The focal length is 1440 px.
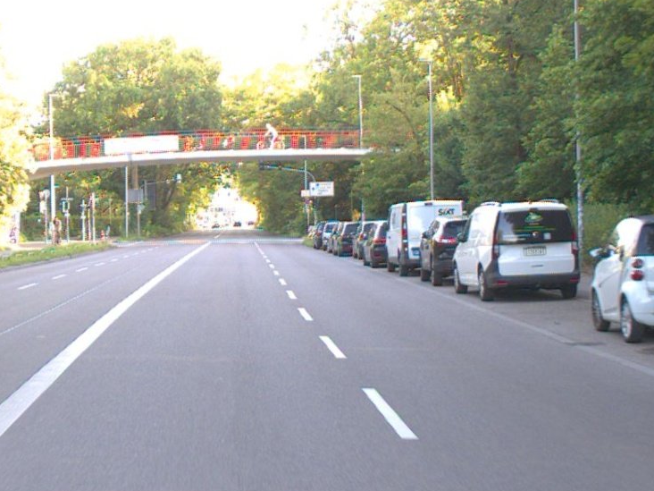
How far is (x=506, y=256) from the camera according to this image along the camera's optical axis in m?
27.6

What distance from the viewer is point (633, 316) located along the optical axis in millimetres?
18907

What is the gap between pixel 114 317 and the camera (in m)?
21.7

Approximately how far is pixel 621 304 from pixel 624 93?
52.2 feet

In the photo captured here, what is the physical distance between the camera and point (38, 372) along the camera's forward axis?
551 inches

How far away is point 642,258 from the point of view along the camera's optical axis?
61.5 ft

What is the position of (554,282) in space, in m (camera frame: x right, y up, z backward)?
(4.41, -0.68, -28.51)

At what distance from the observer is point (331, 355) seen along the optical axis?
16.3 metres

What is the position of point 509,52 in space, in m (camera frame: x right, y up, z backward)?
(6.43, 6.52, -51.57)

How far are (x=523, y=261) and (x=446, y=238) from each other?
21.7 ft

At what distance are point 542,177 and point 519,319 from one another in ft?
86.7

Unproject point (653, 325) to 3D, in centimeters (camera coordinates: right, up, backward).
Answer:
(415, -97, -1884)

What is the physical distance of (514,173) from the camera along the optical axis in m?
49.4

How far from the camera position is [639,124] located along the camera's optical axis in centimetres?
3676

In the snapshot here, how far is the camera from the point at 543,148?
47.7 m
